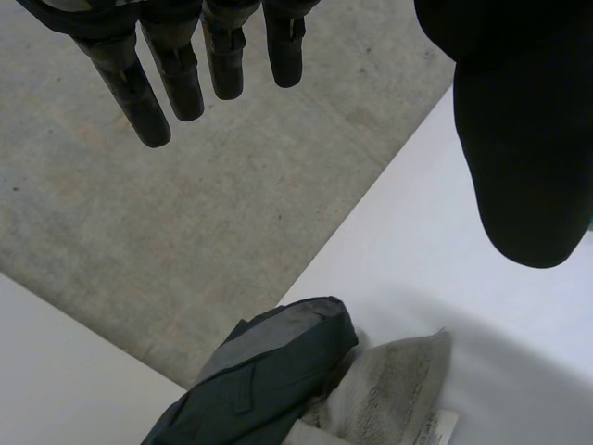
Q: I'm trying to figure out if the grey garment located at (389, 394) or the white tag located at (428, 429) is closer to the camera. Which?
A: white tag
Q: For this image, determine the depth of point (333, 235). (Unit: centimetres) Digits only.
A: 69.4
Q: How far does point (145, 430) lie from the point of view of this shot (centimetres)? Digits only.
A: 50.9
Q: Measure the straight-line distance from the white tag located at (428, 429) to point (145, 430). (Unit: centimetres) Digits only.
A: 43.4
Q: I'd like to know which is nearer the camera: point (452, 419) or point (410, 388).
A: point (452, 419)
